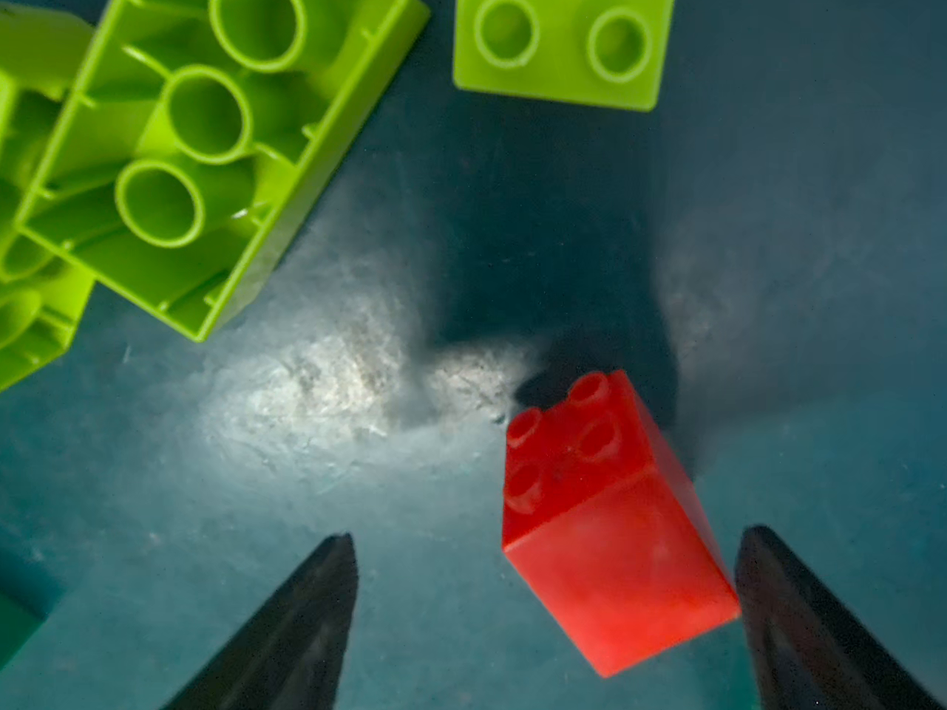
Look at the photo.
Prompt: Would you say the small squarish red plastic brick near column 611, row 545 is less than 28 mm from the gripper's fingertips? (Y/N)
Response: Y

